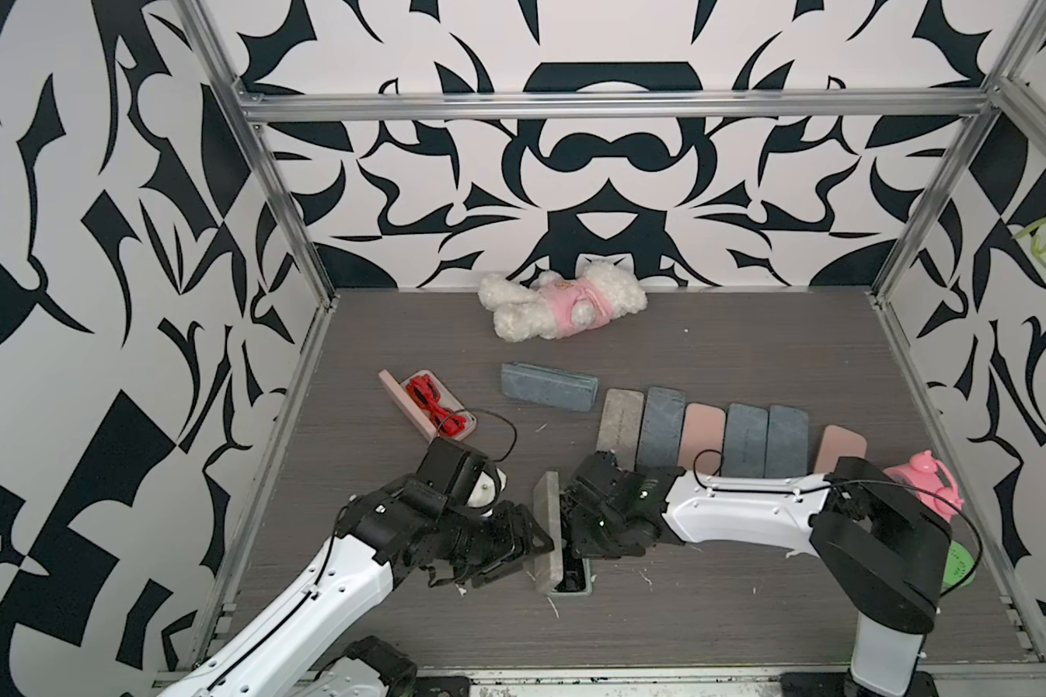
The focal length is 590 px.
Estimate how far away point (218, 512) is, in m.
0.94
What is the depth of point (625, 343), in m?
1.16
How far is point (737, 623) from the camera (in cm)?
82.4
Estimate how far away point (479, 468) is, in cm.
64.4
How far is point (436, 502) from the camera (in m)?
0.60
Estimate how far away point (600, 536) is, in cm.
77.1
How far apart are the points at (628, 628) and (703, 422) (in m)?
0.35
